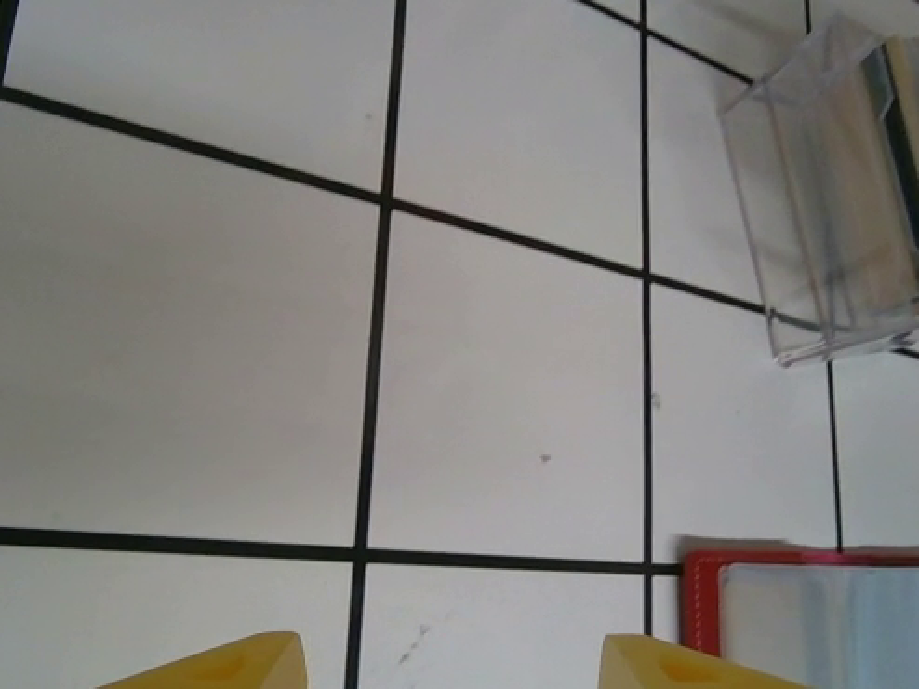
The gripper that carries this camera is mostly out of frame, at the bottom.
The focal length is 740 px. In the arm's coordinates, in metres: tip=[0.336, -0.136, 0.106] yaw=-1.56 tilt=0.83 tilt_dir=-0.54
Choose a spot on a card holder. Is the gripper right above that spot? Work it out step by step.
Card holder: pixel (828, 628)
Going straight down, the gripper lands at: (250, 617)
Gap right in the image: about 0.204 m
Gap up in the image: about -0.011 m
Image right, in the arm's axes = (cos(yaw), sin(yaw)) = (cos(-1.56), sin(-1.56)) = (0.011, -1.000)
Image up, in the arm's axes = (-sin(yaw), cos(yaw)) = (1.000, 0.011)
Move = gap right * image right + gap up * image up = 0.204 * (0.011, -1.000) + (-0.011) * (1.000, 0.011) = (-0.009, -0.204) m
Goal = tip + move = (0.336, -0.136) + (-0.009, -0.204) = (0.327, -0.340) m
Distance to move = sqrt((-0.009)^2 + (-0.204)^2) = 0.204 m
Lined up (within 0.02 m)? 0.204 >= 0.02, so no
